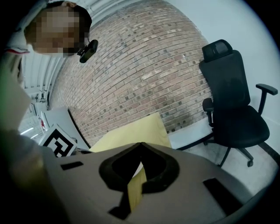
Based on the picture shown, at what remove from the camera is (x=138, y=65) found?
63.5 cm

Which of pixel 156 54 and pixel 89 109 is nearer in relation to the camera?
pixel 156 54

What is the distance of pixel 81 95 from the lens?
85.9 cm

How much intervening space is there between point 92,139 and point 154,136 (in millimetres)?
1398

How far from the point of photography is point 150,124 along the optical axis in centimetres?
38.9

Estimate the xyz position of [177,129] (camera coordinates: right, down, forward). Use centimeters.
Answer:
(47.0, 23.9, 75.9)

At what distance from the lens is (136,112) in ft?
2.568

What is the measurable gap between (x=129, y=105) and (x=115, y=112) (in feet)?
0.677

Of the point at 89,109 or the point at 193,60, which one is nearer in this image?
the point at 193,60

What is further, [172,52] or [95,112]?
[95,112]

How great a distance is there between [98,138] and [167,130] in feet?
3.865

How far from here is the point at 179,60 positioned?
547mm

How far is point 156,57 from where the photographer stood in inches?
22.87

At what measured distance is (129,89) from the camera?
0.722 metres

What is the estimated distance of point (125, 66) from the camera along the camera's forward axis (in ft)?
2.148

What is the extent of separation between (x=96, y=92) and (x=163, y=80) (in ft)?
2.876

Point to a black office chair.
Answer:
(232,101)

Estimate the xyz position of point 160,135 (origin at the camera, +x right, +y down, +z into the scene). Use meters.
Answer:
(0.077, 0.103, 0.253)
